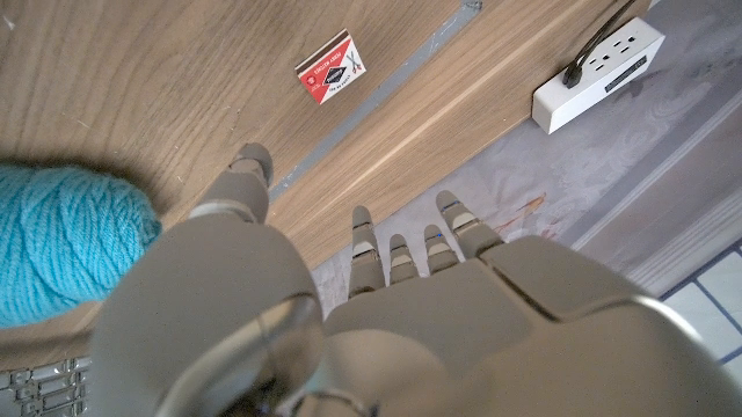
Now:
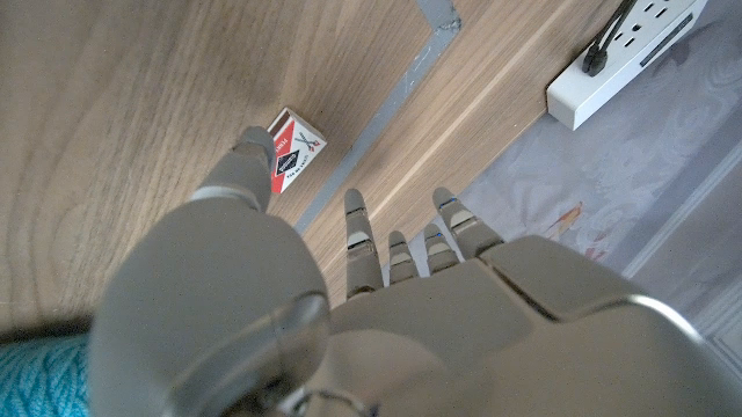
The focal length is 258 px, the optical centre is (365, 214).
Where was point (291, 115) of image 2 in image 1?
[349, 34]
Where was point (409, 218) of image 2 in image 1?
[404, 182]
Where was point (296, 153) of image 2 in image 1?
[343, 69]
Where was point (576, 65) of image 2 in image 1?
[558, 77]
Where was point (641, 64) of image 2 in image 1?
[606, 88]
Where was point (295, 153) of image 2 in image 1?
[342, 69]
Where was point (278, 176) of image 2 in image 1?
[324, 86]
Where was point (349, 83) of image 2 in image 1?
[393, 26]
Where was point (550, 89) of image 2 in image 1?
[536, 93]
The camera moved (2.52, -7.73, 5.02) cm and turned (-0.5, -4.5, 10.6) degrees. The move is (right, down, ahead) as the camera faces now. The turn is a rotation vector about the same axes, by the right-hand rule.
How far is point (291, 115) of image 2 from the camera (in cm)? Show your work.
In image 1: (349, 34)
Lens distortion: small, but non-square pixels can throw off triangulation
Depth: about 16.3 cm
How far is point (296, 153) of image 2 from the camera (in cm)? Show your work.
In image 1: (343, 69)
Lens distortion: small, but non-square pixels can throw off triangulation
Depth: about 18.1 cm
